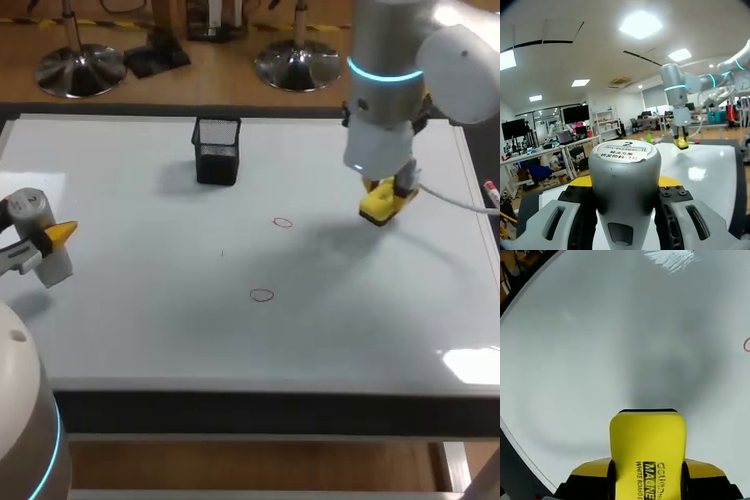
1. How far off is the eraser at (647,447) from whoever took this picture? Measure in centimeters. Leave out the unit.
9.0
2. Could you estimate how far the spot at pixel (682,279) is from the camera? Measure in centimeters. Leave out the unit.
17.1
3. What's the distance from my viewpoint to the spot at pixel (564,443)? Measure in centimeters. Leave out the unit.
19.3
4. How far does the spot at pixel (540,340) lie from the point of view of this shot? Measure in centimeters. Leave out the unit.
20.4
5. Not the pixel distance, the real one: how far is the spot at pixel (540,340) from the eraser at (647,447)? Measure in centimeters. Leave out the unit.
19.3
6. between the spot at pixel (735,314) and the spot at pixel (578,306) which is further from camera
spot at pixel (578,306)
